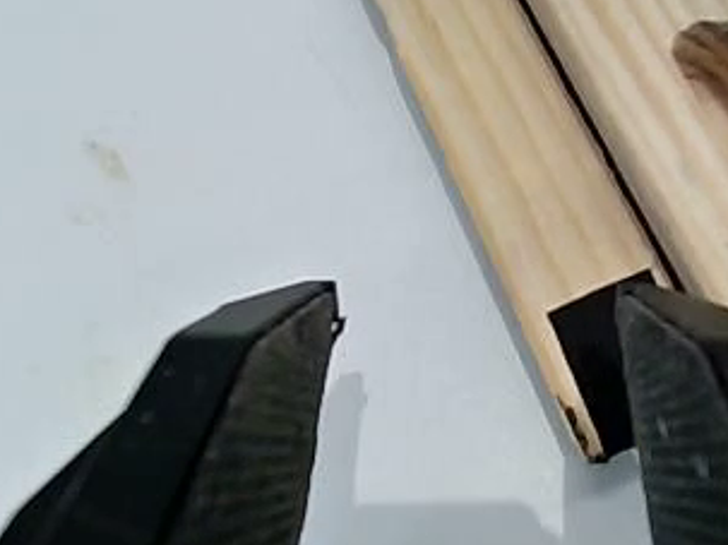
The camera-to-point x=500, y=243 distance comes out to 0.12 m.
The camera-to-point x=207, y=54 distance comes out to 0.17 m.
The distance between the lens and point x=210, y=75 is 0.16 m.
